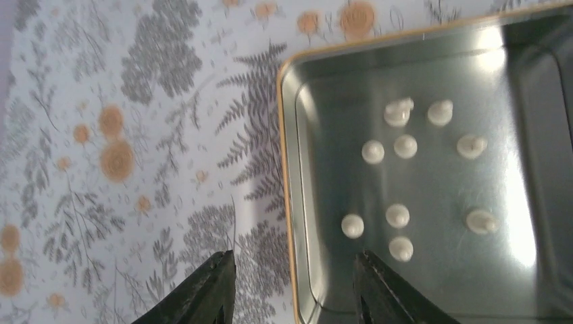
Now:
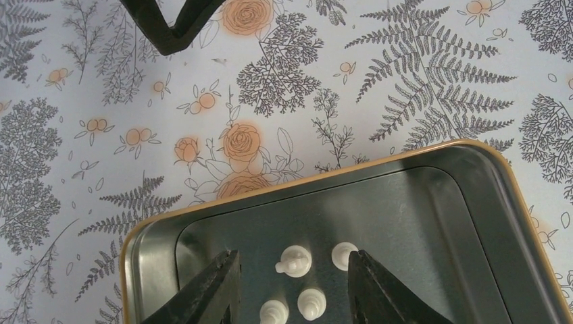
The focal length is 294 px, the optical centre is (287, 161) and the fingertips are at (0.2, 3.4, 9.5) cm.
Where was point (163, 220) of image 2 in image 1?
[307, 58]
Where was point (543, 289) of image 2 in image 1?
out of view
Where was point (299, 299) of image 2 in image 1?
[395, 142]
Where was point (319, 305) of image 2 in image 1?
[412, 148]
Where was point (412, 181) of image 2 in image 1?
[510, 63]
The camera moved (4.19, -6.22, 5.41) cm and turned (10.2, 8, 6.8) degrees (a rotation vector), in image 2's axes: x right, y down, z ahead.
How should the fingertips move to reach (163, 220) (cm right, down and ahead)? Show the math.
Same point in image 1: (307, 58)
Lens distortion: small
Without the rotation = (307, 58) rotated by (-10.2, -8, -6.8) degrees = (257, 114)
Shift in y = 114 - 220 = -106 px
Pixels from centre = 114 - 161 = -47 px
Depth = (focal length × move down - pixels from centre × move ahead) / shift = (294 × (-6.22) - (-47) × 5.41) / (-106) = (-1828.68 - (-254.27)) / (-106) = -1574.41 / (-106) = 14.9 cm
Right of the camera = (x - centre x) × depth / focal length = (163 - 287) × 14.9 / 294 = -6.3 cm
Down from the camera = (y - centre y) × depth / focal length = (220 - 161) × 14.9 / 294 = 3.0 cm
From the fingertips = (right, down, depth) - fingertips = (-6.3, 3.0, 14.9) - (0.2, 3.4, 9.5) = (-6.5, -0.4, 5.4) cm
Is that point where the fingertips would close? no
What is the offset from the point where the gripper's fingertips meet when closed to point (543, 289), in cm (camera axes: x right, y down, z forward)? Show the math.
Same point in image 1: out of view, so can't triangulate
Depth ≈ 11.6 cm
Right of the camera ≈ 10.2 cm
Down from the camera ≈ 5.2 cm
From the fingertips = (right, down, depth) - fingertips = (10.2, 5.2, 11.6) - (0.2, 3.4, 9.5) = (10.0, 1.8, 2.1) cm
Is that point where the fingertips would close? no
